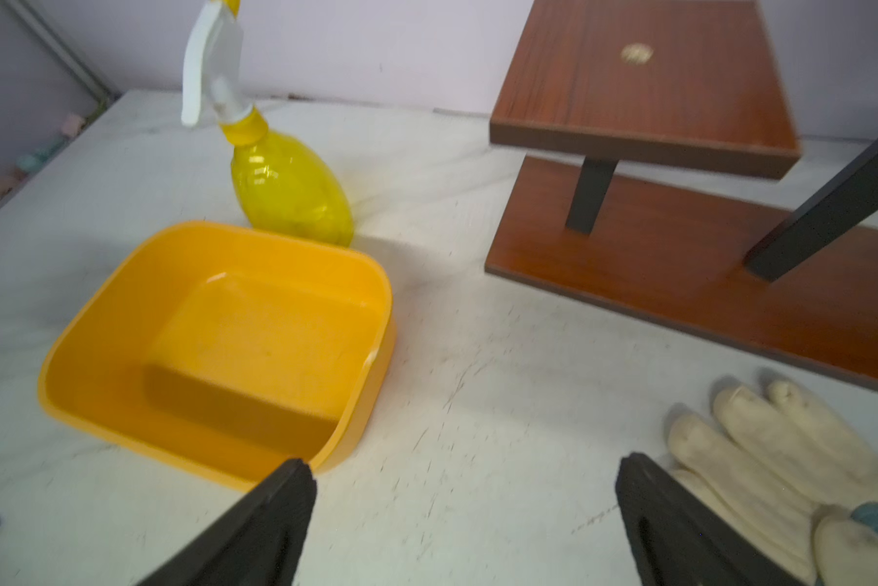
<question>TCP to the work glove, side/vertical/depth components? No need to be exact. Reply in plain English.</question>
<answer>224 mm right, 121 mm down and 81 mm forward to reach the work glove.</answer>
